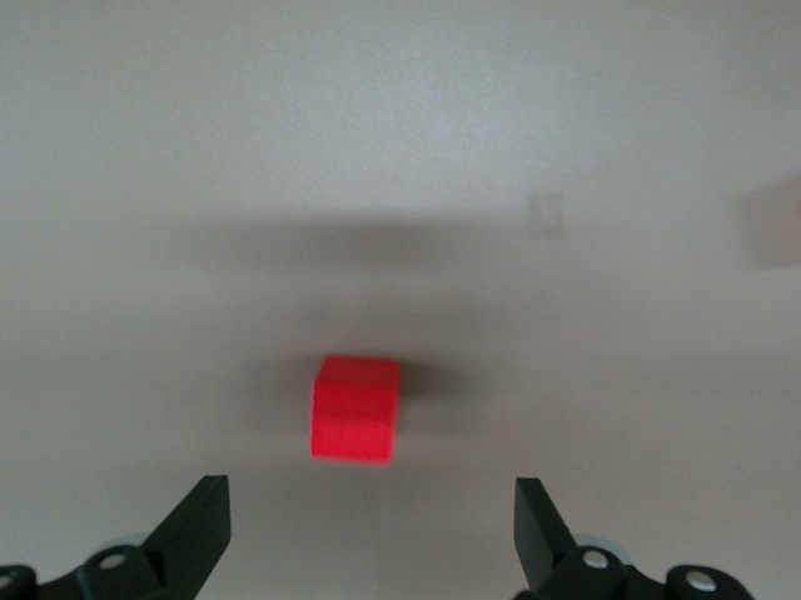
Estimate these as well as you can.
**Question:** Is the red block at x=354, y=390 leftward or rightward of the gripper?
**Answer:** Left.

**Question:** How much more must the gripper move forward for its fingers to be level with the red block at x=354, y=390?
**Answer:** Around 0.116 meters.

